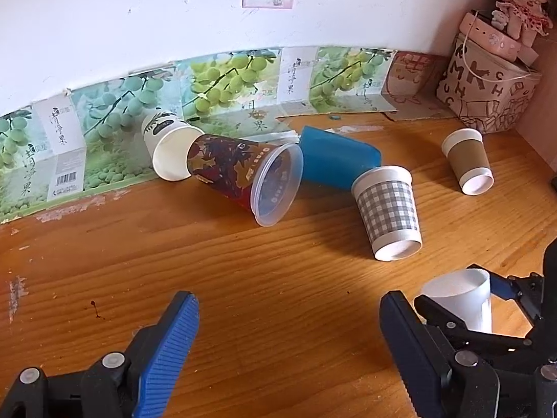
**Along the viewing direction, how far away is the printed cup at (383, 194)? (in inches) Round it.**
12 in

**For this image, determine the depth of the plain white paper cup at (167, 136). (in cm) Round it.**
32 cm

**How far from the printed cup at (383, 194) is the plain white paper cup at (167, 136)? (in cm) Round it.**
24 cm

